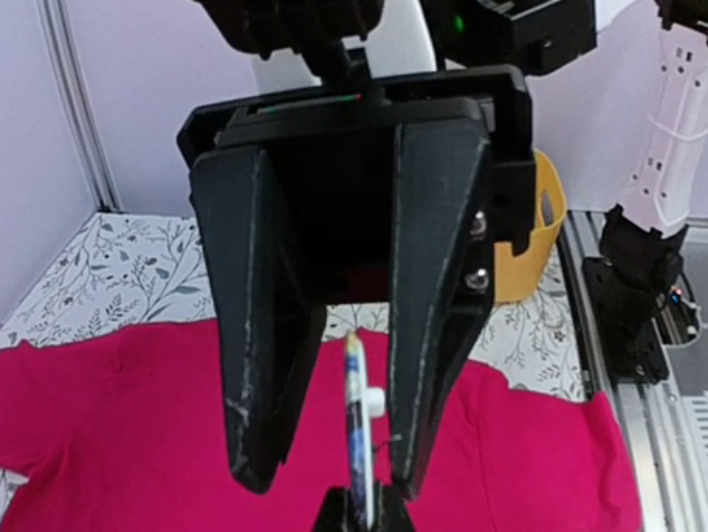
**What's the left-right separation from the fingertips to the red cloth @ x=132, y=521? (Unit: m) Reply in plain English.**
Taken left-right from the claw, the red cloth @ x=132, y=521 is located 0.198 meters left.

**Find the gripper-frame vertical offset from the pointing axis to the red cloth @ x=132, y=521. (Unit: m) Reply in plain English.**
The up/down offset of the red cloth @ x=132, y=521 from the tool axis, in the tool frame, is 0.301 meters down.

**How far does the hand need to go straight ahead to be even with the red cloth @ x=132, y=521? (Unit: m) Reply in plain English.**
Projected onto the approach axis, the distance from the fingertips to the red cloth @ x=132, y=521 comes to 0.177 meters.

